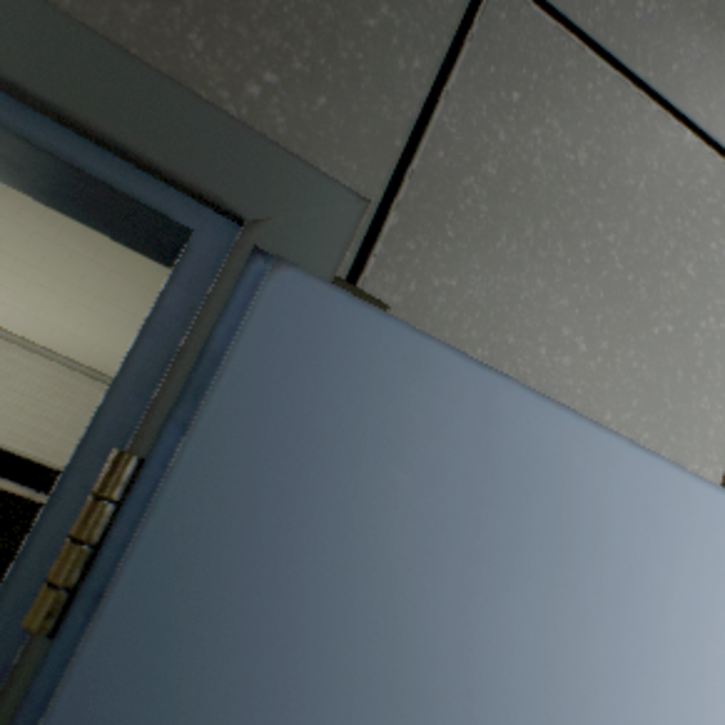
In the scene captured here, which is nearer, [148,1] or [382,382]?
[382,382]

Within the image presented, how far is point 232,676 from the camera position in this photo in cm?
77

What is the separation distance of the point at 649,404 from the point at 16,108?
0.84 metres

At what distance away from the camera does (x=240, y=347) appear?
2.68ft

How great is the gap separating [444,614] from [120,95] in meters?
0.63

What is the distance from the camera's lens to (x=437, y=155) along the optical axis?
3.40 ft

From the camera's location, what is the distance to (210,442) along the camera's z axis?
797 millimetres

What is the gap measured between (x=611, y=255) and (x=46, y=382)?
5.00 m

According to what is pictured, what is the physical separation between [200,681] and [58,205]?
1.94 ft

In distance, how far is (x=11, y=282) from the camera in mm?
5611

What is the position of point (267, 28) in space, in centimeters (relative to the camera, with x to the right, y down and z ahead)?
(-10, -38, 98)

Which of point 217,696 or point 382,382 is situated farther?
point 382,382

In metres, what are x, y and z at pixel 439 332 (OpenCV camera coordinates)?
(0.10, -0.04, 1.01)

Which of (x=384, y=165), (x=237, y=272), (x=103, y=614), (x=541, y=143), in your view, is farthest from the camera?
(x=541, y=143)

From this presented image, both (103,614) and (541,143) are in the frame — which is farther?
(541,143)

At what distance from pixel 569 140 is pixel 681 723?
781mm

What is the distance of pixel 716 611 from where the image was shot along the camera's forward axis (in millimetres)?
905

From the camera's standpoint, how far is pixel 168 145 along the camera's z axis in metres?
0.90

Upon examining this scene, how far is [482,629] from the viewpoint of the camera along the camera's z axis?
83cm

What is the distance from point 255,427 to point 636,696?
20.8 inches

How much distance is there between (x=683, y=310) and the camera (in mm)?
1143

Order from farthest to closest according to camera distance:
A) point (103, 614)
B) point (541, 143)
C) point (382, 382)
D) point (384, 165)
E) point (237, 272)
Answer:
point (541, 143) → point (384, 165) → point (237, 272) → point (382, 382) → point (103, 614)

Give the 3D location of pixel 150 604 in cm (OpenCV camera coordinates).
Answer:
(-18, 22, 76)
